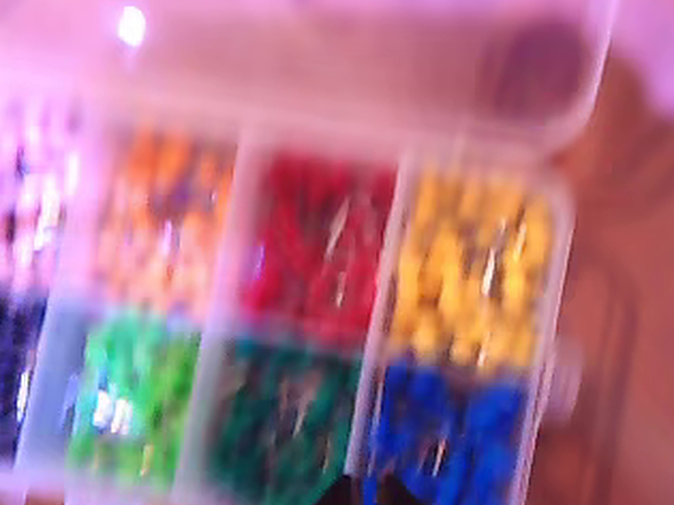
Question: Compute the depth of the spot at 41,242 in camera coordinates. In cm, please.
Answer: 15.9

Question: distance from camera to the spot at 653,82? In cm, please.
Answer: 16.0

Question: More than 7cm between the camera and the spot at 86,341?
Answer: yes

Question: Distance of the spot at 41,242 relative to the spot at 598,300? In cm, please.
Answer: 9.1

Question: Compute the depth of the spot at 125,170 in camera coordinates. In cm, please.
Answer: 15.9

Question: I want to know how far the spot at 86,341 is from the spot at 664,341. In cm, please.
Answer: 9.3

Question: In this image, is the spot at 664,341 over 40cm away from the camera?
Answer: no

